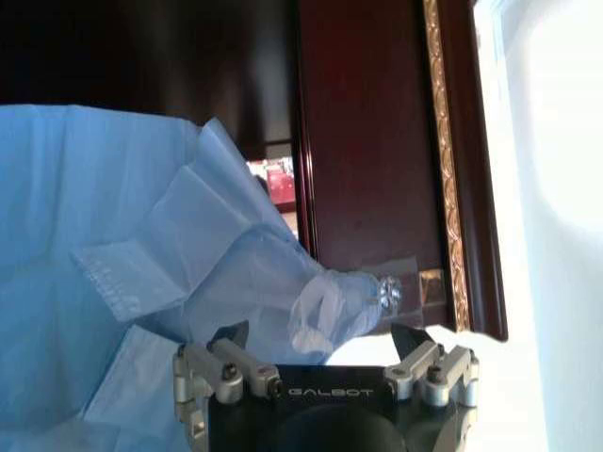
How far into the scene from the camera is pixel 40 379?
0.25 m

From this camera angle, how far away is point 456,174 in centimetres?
29.7

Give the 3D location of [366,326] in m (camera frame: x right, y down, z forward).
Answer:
(0.056, 0.068, 0.286)

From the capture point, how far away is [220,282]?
25.7 cm

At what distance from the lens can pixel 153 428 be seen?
0.25 metres

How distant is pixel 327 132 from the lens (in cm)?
30.8

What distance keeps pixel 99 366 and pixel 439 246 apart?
321 mm

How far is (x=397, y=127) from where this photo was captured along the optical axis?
313 millimetres

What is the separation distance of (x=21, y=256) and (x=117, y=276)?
0.10m

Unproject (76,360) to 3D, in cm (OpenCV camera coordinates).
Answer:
(-19.4, 8.4, 25.6)

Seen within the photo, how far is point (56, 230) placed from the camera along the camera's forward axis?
267 millimetres

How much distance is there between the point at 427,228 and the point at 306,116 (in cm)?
14.8

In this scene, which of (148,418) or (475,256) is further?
(475,256)

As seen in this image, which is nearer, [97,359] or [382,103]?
[97,359]

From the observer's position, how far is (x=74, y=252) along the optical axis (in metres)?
0.24

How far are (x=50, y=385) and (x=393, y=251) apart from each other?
0.31m
